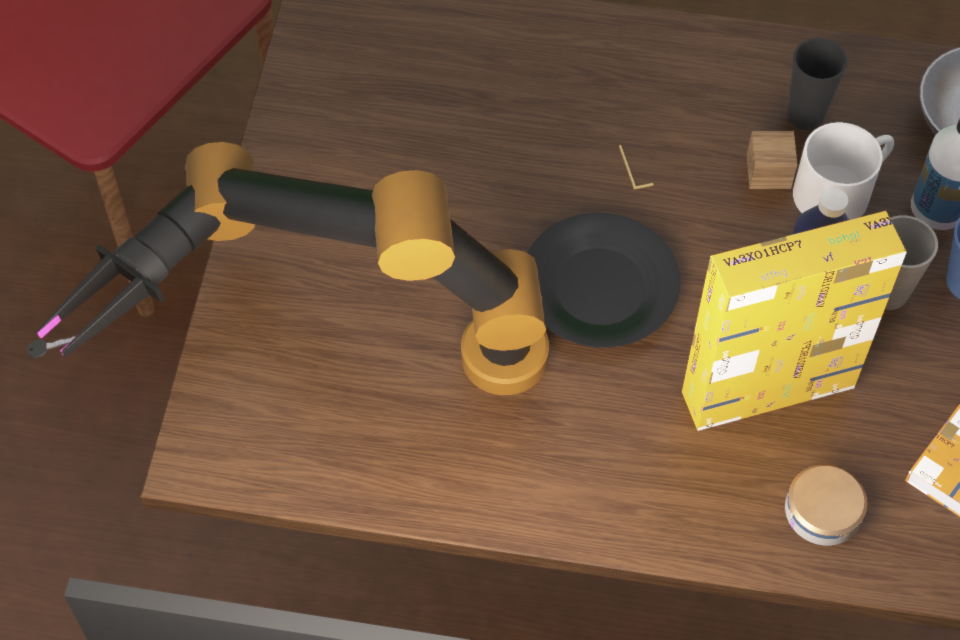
<question>So how far away from us is the plate at x=605, y=279 in this picture? A rough figure will do.</question>
<answer>The depth is 7 feet.</answer>
<question>Which is closer to the camera if you compare point x=194, y=562 and point x=873, y=412?</question>
<answer>That would be point x=873, y=412.</answer>
<question>Out of the box at x=789, y=318 and the mug at x=840, y=166, which one is the farther away?</question>
<answer>Probably the mug.</answer>
<question>i need the depth for the can at x=826, y=504
A rough figure will do.</question>
<answer>6 feet from the camera.</answer>
